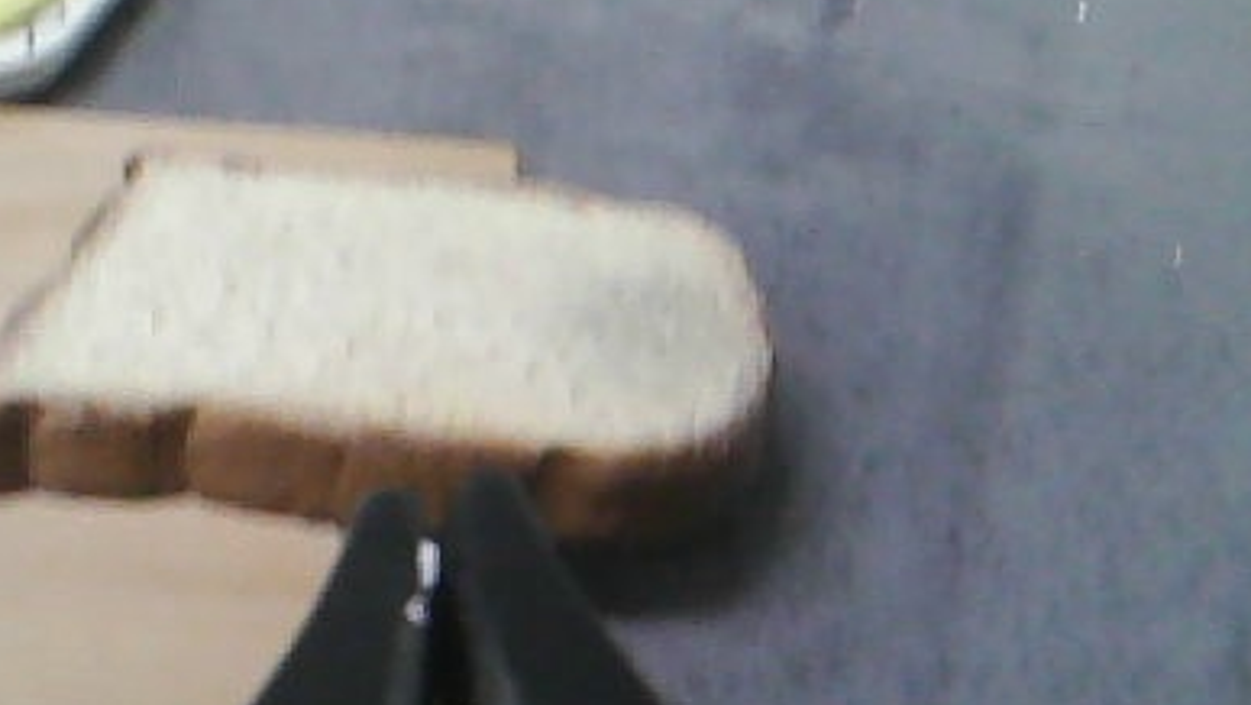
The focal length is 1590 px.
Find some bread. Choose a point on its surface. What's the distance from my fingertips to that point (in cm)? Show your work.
Where the fingertips would meet: at (464, 606), depth ≈ 11.7 cm
Bread: at (263, 337), depth ≈ 28.2 cm
Forward = object depth - fingertip depth = 28.2 - 11.7 = 16.5 cm
Right of the fingertips ≈ -3.1 cm
Down from the fingertips ≈ -0.2 cm
Total distance = √(forward² + right² + down²) = √(16.5² + (-3.1)² + (-0.2)²) = 16.8 cm
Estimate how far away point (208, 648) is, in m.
0.233
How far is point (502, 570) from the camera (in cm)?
9.7
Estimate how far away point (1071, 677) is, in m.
0.258
